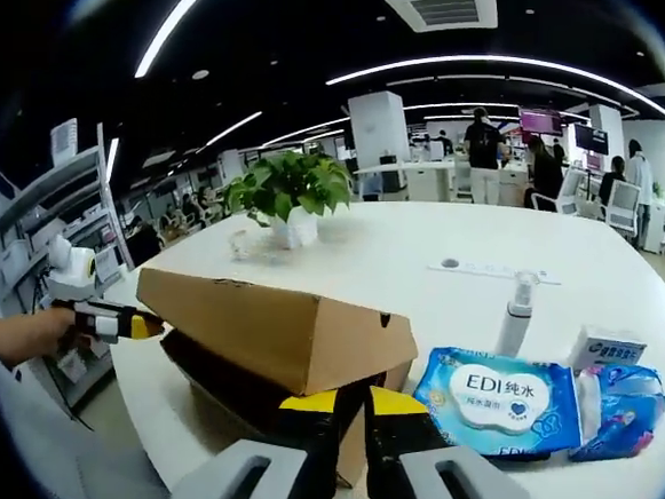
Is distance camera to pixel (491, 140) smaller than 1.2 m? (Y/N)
N
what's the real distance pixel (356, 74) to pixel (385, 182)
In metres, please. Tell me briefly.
Around 2.11 m.
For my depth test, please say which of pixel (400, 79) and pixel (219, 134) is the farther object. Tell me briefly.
Pixel (219, 134) is the farther one.
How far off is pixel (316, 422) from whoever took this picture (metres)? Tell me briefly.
Maybe 0.07 m.
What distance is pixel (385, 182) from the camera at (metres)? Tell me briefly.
Its depth is about 4.19 m.
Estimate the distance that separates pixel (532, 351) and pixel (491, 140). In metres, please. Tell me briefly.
I'd say 2.69 m.
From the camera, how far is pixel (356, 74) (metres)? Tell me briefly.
3.44 m from the camera.
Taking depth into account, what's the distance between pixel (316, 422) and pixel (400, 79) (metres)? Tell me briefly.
approx 5.78 m
